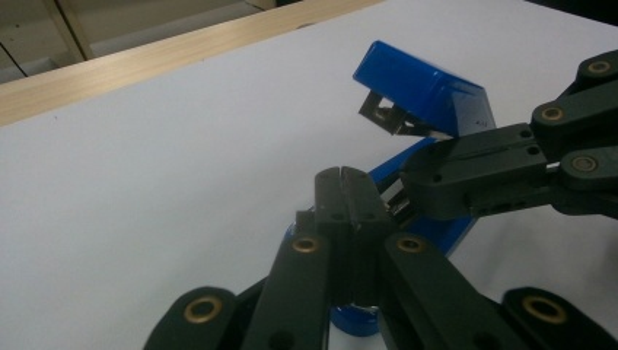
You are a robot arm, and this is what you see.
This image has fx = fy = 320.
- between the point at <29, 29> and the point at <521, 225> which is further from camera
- The point at <29, 29>
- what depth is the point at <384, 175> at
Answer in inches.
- 6.2 inches
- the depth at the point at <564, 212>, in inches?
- 3.7 inches
